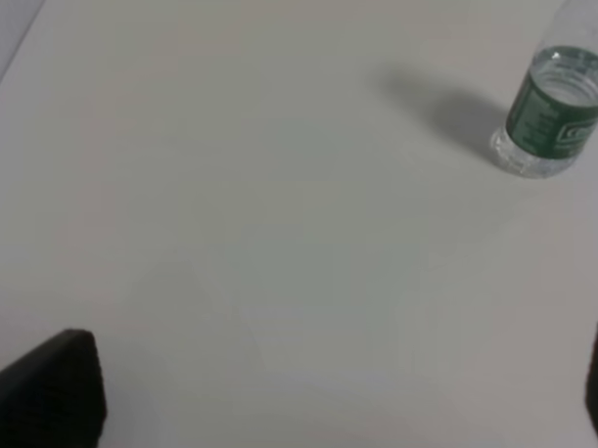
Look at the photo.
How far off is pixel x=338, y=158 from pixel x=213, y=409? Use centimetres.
20.6 centimetres
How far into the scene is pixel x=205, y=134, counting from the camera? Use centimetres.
45.2 centimetres
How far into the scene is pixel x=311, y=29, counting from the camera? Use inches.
21.2 inches
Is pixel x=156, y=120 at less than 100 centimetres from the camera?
Yes
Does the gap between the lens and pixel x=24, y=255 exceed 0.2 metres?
Yes
